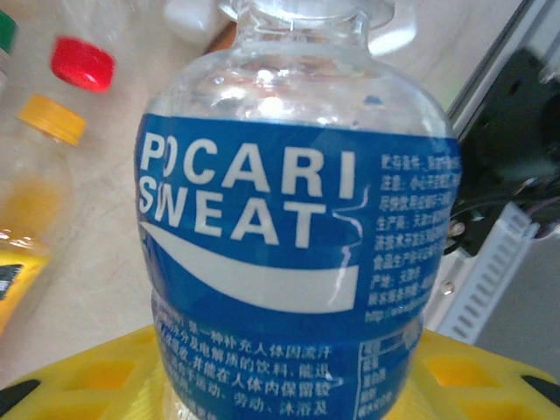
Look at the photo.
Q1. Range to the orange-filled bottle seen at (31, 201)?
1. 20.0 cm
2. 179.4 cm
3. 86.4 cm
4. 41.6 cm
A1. 1. 20.0 cm

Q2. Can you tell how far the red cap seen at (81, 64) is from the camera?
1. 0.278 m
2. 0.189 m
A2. 2. 0.189 m

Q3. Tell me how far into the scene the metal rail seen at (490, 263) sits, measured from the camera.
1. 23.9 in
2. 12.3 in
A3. 2. 12.3 in

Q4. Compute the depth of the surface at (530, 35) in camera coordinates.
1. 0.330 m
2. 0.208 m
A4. 1. 0.330 m

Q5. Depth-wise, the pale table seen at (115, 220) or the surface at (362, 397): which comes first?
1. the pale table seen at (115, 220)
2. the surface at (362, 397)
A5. 2. the surface at (362, 397)

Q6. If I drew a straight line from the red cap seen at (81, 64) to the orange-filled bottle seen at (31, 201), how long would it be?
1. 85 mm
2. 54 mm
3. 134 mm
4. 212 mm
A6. 1. 85 mm

